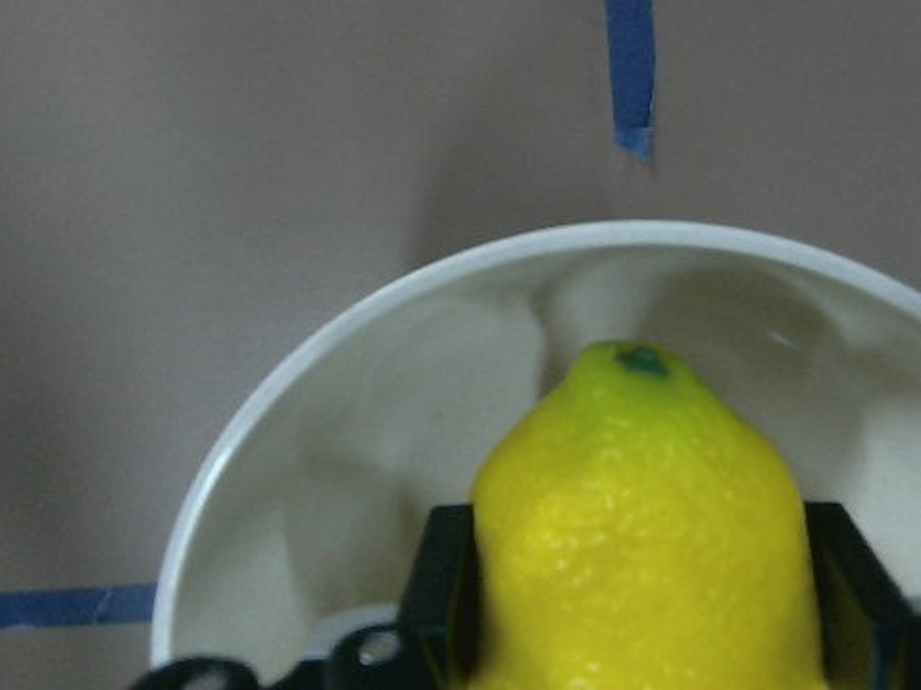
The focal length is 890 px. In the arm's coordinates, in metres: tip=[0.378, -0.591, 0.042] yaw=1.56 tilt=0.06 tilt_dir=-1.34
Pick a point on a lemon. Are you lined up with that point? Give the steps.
Lemon: pixel (645, 537)
Where the gripper would land: (637, 556)
Offset right in the image ≈ 0.001 m
Offset up in the image ≈ 0.016 m
Image right, in the arm's axes = (cos(yaw), sin(yaw)) = (cos(1.56), sin(1.56)) = (0.011, 1.000)
Image up, in the arm's axes = (-sin(yaw), cos(yaw)) = (-1.000, 0.011)
Move = offset right × image right + offset up × image up = 0.001 × (0.011, 1.000) + 0.016 × (-1.000, 0.011) = (-0.016, 0.001) m
Target = tip + move = (0.378, -0.591) + (-0.016, 0.001) = (0.362, -0.590) m
Length of the move = √((-0.016)² + 0.001²) = 0.016 m
Lined up (within 0.02 m)? 0.016 < 0.02, so yes
